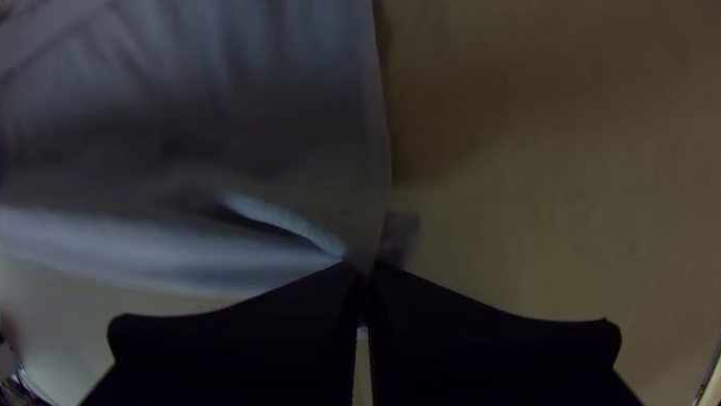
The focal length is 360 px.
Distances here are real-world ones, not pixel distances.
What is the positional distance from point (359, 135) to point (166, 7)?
15.9 cm

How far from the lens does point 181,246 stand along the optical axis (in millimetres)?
196

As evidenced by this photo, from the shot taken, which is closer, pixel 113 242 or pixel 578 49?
pixel 578 49

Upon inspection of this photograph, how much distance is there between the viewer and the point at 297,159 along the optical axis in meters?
0.187

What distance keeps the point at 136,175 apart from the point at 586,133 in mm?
275

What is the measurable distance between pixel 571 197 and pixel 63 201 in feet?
1.110

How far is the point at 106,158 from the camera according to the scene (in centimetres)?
19.7

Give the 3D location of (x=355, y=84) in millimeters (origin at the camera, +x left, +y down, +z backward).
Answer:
(3, -65, -191)

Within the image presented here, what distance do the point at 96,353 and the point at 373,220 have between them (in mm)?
231

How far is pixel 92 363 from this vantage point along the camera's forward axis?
0.659 ft

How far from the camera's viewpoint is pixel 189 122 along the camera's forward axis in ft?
0.638

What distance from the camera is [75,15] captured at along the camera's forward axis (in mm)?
194

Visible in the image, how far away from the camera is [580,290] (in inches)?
8.01

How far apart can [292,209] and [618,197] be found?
198mm

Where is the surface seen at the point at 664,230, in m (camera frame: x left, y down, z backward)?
(-0.212, 0.025, -0.187)

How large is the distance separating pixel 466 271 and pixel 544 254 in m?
0.050

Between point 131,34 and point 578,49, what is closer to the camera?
point 578,49

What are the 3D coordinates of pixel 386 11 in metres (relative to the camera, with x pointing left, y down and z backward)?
(-0.014, -0.105, -0.180)

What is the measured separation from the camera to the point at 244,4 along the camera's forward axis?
0.185 metres

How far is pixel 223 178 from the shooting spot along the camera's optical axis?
19.0 cm
